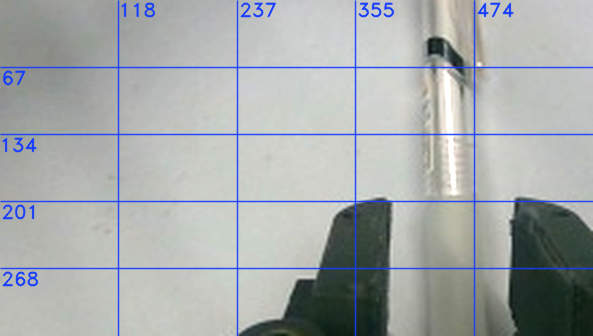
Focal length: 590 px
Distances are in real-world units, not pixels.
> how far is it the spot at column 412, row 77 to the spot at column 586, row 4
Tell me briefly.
Around 4.8 centimeters, point to point.
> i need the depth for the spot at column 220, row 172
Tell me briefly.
About 15.1 centimeters from the camera.
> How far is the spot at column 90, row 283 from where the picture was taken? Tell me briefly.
Looks like 14.7 centimeters.
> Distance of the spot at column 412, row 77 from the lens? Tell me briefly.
Its depth is about 14.8 centimeters.
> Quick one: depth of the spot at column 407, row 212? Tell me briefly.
12.4 centimeters from the camera.
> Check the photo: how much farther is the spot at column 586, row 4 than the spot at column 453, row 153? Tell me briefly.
Approximately 2.4 centimeters.
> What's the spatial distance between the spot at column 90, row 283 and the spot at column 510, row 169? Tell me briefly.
Around 10.1 centimeters.
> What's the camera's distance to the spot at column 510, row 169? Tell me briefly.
The depth is 12.7 centimeters.
